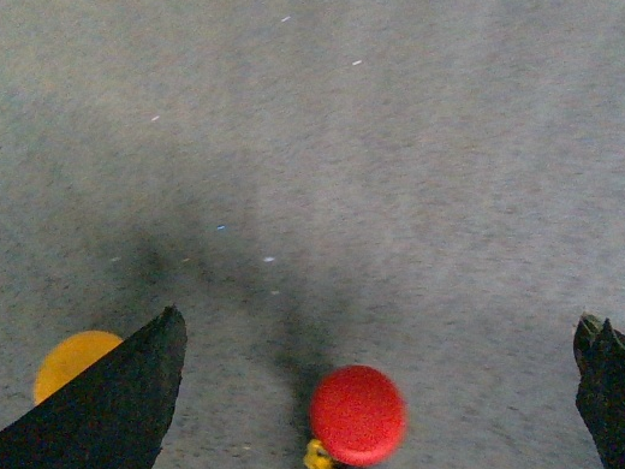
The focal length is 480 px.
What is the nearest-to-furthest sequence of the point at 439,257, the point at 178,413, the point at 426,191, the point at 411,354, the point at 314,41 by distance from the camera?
1. the point at 178,413
2. the point at 411,354
3. the point at 439,257
4. the point at 426,191
5. the point at 314,41

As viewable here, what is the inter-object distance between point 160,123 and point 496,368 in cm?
28.4

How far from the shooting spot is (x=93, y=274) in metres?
0.288

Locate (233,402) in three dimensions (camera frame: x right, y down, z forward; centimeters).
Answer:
(-4.0, 8.6, 24.9)

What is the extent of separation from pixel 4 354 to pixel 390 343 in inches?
8.13

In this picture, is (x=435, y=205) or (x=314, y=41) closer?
(x=435, y=205)

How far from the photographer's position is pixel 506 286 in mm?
292

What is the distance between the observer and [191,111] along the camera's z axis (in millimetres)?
368

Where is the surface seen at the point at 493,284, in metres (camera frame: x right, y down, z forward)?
(0.112, 0.031, 0.293)

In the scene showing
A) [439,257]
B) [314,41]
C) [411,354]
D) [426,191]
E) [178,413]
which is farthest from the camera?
[314,41]

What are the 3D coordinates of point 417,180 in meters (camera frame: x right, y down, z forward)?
(0.075, -0.038, 0.338)

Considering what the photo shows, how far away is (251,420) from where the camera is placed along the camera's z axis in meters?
0.244

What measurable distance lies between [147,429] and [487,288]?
24.7 centimetres

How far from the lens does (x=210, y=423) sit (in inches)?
9.53

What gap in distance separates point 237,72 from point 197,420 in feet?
0.896

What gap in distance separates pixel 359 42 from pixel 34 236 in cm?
30.3

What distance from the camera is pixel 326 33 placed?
43.3 centimetres

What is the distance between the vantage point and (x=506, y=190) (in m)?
0.336

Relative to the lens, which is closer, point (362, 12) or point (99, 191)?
point (99, 191)

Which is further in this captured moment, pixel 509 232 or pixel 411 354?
pixel 509 232

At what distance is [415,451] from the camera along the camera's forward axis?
23.7cm

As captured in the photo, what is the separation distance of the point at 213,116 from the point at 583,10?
15.58 inches

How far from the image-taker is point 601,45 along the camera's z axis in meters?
0.442
